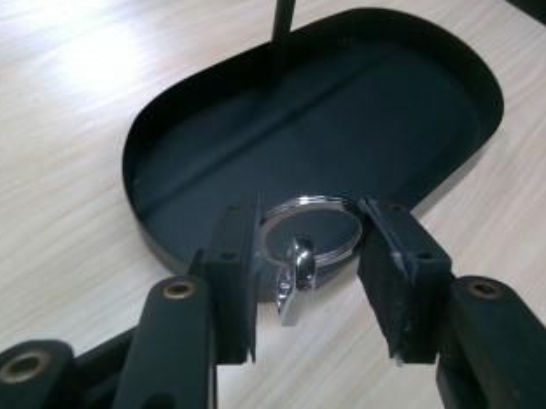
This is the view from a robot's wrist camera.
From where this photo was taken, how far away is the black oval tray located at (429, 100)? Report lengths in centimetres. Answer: 31.3
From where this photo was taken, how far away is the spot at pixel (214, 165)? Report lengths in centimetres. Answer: 24.7
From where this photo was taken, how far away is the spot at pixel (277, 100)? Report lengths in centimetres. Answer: 28.4
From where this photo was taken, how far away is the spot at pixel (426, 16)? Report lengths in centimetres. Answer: 38.2
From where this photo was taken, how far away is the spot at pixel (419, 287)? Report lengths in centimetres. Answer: 7.4
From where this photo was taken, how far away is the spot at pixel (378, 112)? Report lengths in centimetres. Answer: 29.6
